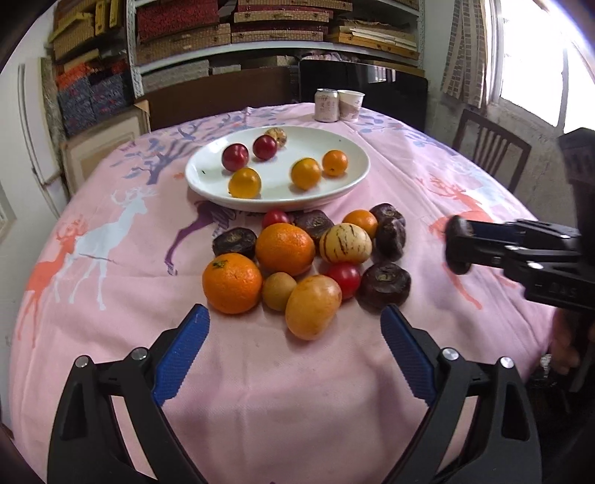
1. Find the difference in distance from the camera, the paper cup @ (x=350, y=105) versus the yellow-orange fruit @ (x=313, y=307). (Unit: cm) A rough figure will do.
roughly 38cm
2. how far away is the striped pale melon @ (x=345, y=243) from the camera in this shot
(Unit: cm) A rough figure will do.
roughly 17cm
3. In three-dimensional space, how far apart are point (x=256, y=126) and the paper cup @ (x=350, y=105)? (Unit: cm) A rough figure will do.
roughly 26cm
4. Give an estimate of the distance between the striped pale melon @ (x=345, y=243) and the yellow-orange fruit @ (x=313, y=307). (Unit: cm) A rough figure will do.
roughly 6cm
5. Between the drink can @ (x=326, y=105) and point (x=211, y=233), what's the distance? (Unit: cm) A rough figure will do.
roughly 48cm
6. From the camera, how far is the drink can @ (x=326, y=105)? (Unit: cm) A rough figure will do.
roughly 51cm
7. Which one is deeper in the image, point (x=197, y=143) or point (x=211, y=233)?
point (x=197, y=143)
